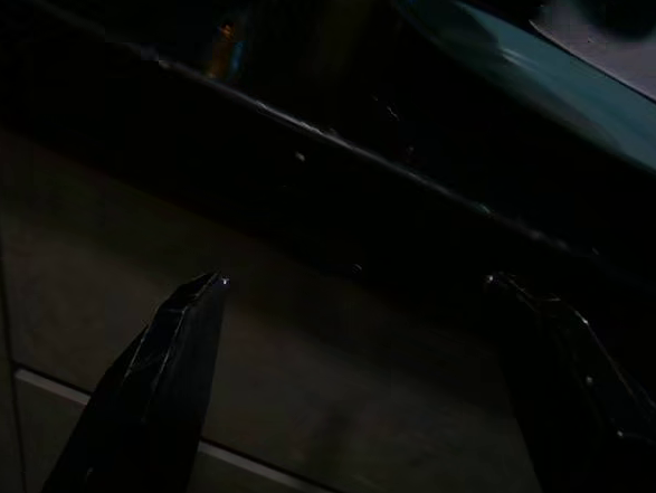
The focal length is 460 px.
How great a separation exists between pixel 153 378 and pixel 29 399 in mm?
282

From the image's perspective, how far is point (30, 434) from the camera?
0.316m

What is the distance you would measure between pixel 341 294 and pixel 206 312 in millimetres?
99

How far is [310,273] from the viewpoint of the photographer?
0.184 m

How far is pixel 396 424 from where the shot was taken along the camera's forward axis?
23.7 cm

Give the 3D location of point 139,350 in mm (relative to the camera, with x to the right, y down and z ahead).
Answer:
(-33, 18, 78)

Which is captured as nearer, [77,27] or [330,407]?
[77,27]

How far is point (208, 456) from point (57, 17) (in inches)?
10.13

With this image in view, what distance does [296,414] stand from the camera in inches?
9.62

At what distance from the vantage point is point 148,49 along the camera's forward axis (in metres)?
0.133

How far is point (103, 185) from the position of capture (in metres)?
0.180

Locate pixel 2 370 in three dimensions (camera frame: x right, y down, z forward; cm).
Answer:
(-19.8, 7.6, 27.4)

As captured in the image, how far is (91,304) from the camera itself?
0.741 feet

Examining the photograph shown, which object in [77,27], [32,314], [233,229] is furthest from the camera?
[32,314]

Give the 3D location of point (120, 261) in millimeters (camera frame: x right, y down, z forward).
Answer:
(-94, 6, 204)

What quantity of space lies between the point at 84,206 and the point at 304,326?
0.107 m

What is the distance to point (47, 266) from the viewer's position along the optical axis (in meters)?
0.215

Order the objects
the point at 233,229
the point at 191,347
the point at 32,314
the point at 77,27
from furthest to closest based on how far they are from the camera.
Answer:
the point at 32,314 → the point at 233,229 → the point at 77,27 → the point at 191,347

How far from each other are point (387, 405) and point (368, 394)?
12mm

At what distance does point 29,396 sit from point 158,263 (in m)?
0.171

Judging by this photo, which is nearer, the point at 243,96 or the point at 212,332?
the point at 212,332

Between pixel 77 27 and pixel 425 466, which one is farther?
pixel 425 466

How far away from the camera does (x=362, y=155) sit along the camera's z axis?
0.139 m
